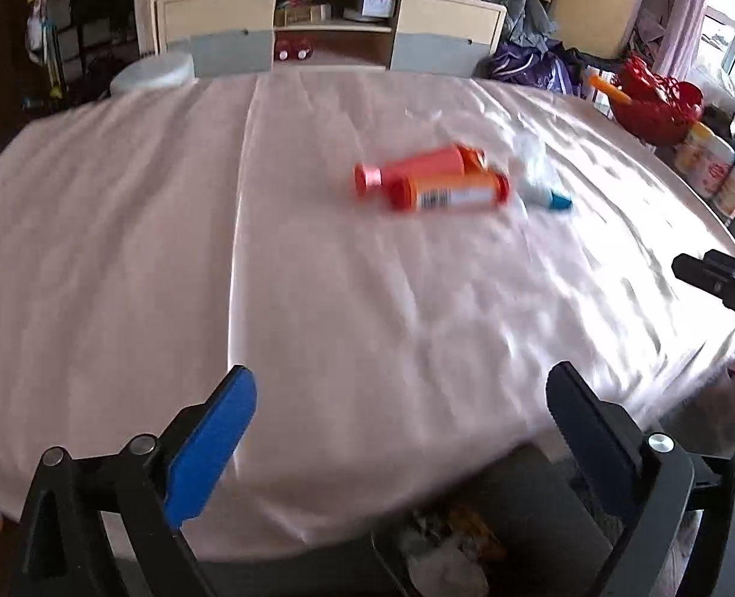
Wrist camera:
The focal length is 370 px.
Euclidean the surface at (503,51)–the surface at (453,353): 168.8 cm.
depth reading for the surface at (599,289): 25.2 cm.
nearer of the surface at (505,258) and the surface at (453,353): The surface at (453,353).
